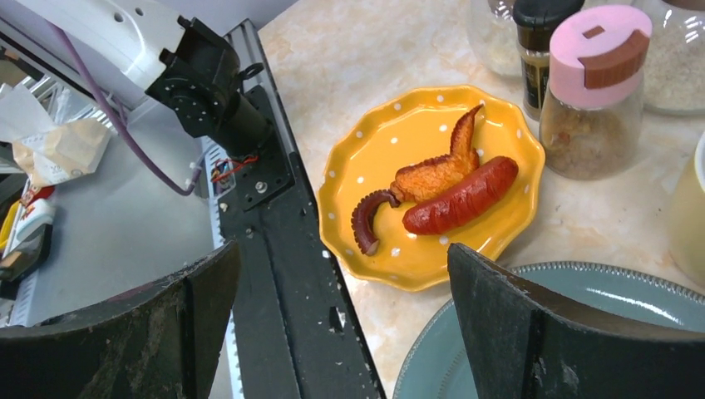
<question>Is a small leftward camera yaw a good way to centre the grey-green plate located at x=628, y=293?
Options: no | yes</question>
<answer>no</answer>
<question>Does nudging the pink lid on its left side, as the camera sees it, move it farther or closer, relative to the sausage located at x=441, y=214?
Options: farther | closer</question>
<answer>farther</answer>
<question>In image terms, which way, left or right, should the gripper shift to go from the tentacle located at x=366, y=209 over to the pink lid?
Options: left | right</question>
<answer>right</answer>
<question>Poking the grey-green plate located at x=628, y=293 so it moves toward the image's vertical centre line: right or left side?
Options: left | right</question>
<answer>right</answer>
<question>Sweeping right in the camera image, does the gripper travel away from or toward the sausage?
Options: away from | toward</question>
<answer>toward</answer>
